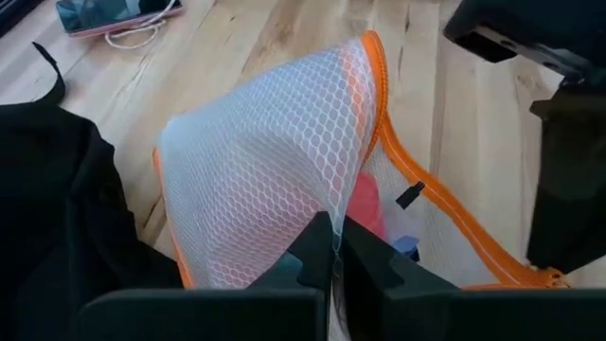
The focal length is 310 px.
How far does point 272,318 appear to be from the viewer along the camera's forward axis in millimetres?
35

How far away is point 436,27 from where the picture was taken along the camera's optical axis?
1.290 ft

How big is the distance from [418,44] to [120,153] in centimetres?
36.5

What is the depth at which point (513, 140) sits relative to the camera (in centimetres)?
30.0

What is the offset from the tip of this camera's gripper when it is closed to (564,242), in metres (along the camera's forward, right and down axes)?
(0.026, 0.106, 0.012)

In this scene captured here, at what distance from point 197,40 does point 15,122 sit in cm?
23.1

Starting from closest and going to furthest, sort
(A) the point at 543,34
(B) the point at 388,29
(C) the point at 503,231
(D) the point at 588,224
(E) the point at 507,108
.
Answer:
(A) the point at 543,34
(D) the point at 588,224
(C) the point at 503,231
(E) the point at 507,108
(B) the point at 388,29

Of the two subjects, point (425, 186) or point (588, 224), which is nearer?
point (588, 224)

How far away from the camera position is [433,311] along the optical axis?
1.59 inches

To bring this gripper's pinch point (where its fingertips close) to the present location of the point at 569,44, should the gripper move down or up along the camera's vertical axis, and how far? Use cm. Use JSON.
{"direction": "up", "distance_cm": 6.6}

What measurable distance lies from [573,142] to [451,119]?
188 millimetres

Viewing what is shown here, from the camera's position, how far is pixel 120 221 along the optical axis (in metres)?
0.23

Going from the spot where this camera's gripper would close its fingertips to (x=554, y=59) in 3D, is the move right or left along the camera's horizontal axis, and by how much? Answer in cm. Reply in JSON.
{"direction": "right", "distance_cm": 9.1}

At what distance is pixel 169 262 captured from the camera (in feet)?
0.80

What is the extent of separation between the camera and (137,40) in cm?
40.9

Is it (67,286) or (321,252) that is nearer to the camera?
(321,252)

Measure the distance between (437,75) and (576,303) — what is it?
0.36m

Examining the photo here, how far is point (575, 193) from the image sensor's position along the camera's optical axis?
0.13 metres

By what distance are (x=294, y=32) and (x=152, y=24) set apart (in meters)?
0.20

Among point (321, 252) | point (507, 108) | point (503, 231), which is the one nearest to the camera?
point (321, 252)

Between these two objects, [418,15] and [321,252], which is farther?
[418,15]

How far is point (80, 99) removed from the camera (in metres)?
0.36

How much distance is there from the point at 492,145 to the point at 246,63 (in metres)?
0.29

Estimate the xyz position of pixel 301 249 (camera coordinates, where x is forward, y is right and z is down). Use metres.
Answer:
(0.075, -0.001, 0.019)

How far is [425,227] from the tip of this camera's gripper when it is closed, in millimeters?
178

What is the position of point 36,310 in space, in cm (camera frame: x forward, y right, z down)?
(20.0, -17.7, 9.0)

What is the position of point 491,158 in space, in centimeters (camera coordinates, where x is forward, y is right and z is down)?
(29.2, 17.9, -1.4)
